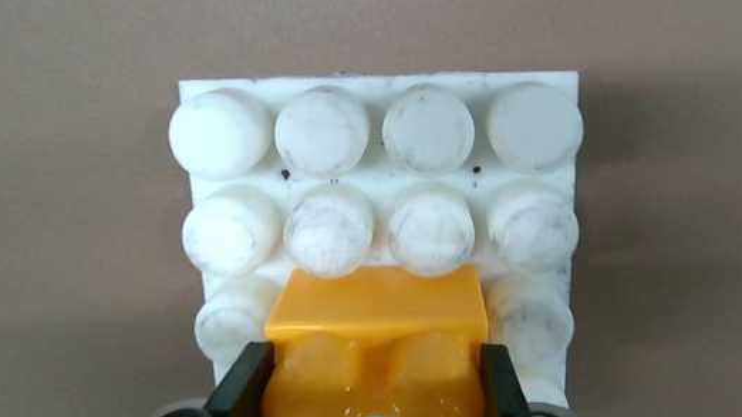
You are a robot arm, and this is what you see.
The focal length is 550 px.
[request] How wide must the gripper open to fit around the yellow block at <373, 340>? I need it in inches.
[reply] I'd say 2.0 in.
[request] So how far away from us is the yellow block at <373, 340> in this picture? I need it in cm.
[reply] Roughly 14.8 cm.
